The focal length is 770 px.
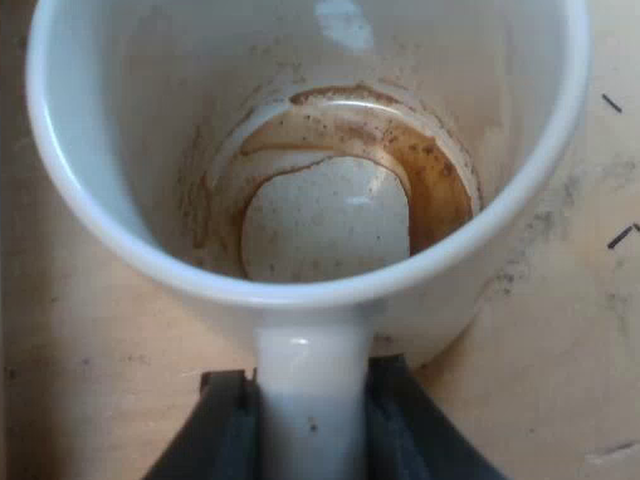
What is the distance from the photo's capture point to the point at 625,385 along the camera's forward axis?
18.5 centimetres

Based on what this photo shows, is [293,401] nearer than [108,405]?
Yes

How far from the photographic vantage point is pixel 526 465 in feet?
0.596

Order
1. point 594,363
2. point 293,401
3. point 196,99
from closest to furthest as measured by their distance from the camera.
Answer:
point 293,401, point 196,99, point 594,363

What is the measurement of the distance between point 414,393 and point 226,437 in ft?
0.081

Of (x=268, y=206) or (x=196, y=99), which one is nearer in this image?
(x=196, y=99)

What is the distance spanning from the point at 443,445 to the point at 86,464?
13.3 centimetres

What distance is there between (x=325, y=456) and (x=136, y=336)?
0.111 metres

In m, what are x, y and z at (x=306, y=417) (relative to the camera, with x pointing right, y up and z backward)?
(-0.002, -0.023, -0.101)

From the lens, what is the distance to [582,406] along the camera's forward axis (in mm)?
185

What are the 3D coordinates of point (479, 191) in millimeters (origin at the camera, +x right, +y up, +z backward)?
(35, 11, -172)

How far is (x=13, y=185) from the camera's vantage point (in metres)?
0.216

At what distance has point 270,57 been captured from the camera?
0.560ft

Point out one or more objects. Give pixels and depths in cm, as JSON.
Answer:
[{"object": "mug", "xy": [306, 98], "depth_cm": 18.4}]

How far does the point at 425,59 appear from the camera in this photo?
0.545ft

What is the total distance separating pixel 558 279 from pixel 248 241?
3.08 inches

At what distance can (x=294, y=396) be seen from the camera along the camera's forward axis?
10.2cm

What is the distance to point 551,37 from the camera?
12.1 cm
